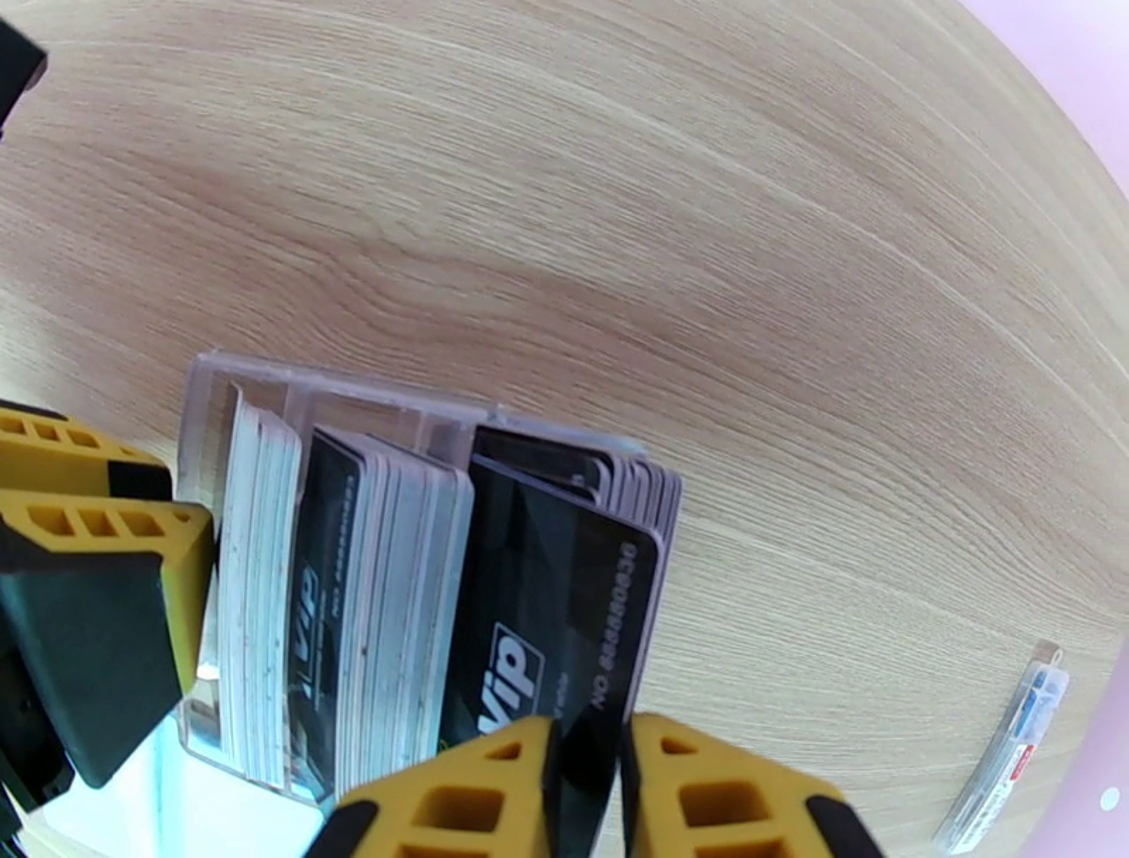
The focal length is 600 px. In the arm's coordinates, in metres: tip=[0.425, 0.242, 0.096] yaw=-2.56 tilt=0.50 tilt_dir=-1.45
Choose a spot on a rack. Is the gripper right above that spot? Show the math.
Rack: at (226, 388)
Spot straight below the gripper: (595, 738)
Error right in the picture ≈ -0.088 m
Error up in the picture ≈ 0.064 m
Picture right, in the arm's axes = (cos(yaw), sin(yaw)) = (cos(-2.56), sin(-2.56)) = (-0.836, -0.549)
Picture up, in the arm's axes = (-sin(yaw), cos(yaw)) = (0.549, -0.836)
Move = error right × picture right + error up × picture up = -0.088 × (-0.836, -0.549) + 0.064 × (0.549, -0.836) = (0.109, -0.005) m
Goal = tip + move = (0.425, 0.242) + (0.109, -0.005) = (0.534, 0.237) m
Length of the move = √(0.109² + (-0.005)²) = 0.109 m
Lined up (within 0.02 m)? 0.109 ≥ 0.02, so no
